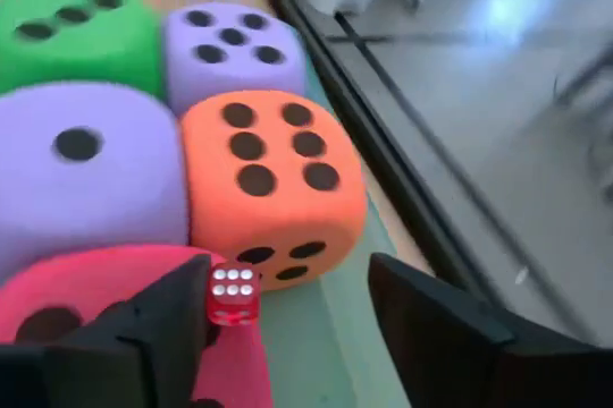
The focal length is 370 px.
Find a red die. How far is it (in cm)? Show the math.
Position in the image: (235, 285)
Edges: (233, 262), (233, 324)
Span in pixels = 324 − 262 = 62 px
Actual span ≈ 1.6 cm
Depth = focal length × actual span ÷ span in pixels = 370 × 1.6 ÷ 62 = 9.5 cm
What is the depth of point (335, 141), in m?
0.167
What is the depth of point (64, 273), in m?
0.105
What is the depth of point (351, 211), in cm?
15.1
